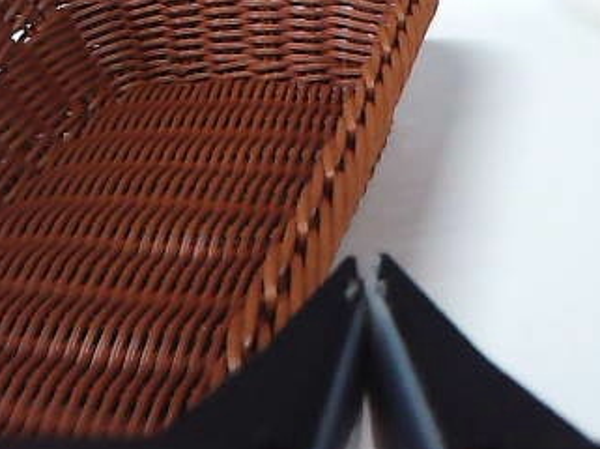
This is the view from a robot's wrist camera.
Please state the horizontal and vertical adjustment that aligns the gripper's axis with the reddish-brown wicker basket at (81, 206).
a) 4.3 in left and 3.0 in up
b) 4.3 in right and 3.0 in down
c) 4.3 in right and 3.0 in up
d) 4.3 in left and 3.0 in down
d

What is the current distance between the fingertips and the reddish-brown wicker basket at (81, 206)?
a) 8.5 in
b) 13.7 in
a

